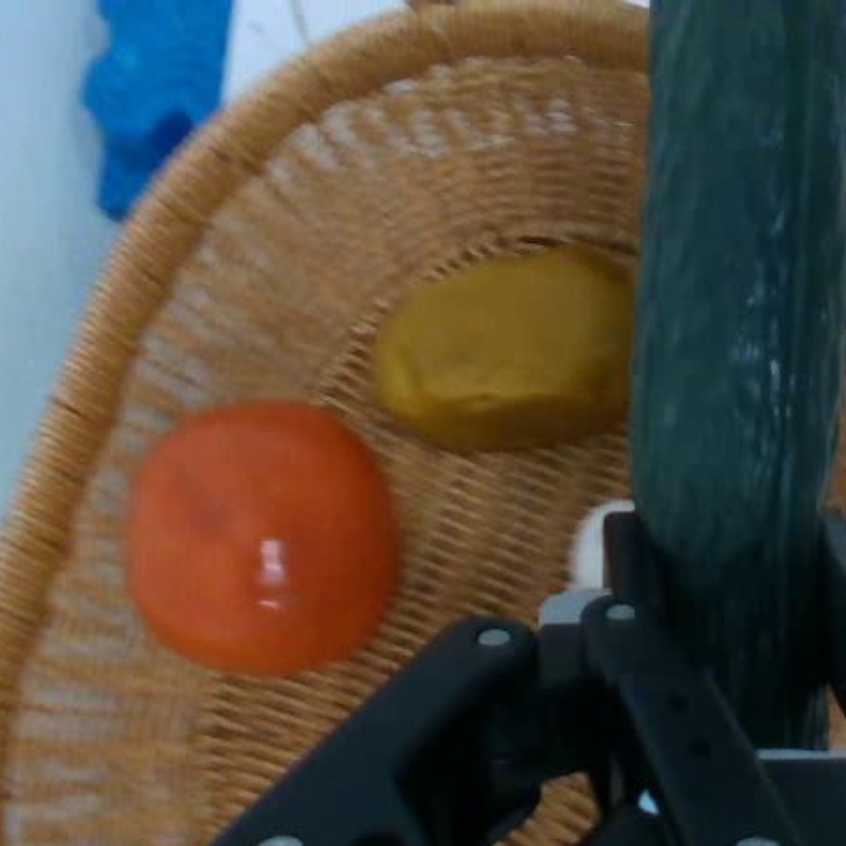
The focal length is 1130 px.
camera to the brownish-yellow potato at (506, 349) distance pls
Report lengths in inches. The camera is 12.7 in from the brownish-yellow potato at (506, 349).
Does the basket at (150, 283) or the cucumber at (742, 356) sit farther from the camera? The basket.
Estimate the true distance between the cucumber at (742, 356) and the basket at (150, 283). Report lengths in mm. The distance is about 253 mm.
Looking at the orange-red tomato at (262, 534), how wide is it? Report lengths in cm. It's about 8.2 cm across.
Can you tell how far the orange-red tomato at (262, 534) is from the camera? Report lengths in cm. The depth is 33.0 cm.
